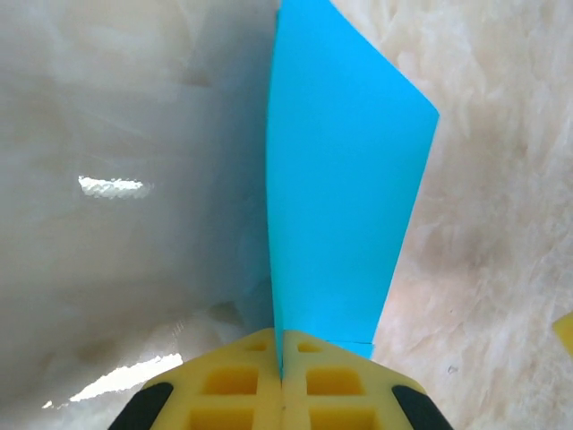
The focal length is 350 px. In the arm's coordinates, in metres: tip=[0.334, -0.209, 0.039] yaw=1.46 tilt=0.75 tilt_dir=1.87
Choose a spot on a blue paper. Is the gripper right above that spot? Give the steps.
Blue paper: pixel (351, 127)
Going straight down, the gripper lands at: (232, 313)
Gap right in the image ≈ 0.051 m
Gap up in the image ≈ 0.061 m
Image right, in the arm's axes = (cos(yaw), sin(yaw)) = (cos(1.46), sin(1.46)) = (0.111, 0.994)
Image up, in the arm's axes = (-sin(yaw), cos(yaw)) = (-0.994, 0.111)
Move = gap right × image right + gap up × image up = 0.051 × (0.111, 0.994) + 0.061 × (-0.994, 0.111) = (-0.055, 0.057) m
Target = tip + move = (0.334, -0.209) + (-0.055, 0.057) = (0.279, -0.152) m
Length of the move = √((-0.055)² + 0.057²) = 0.079 m
Lined up (within 0.02 m)? 0.079 ≥ 0.02, so no
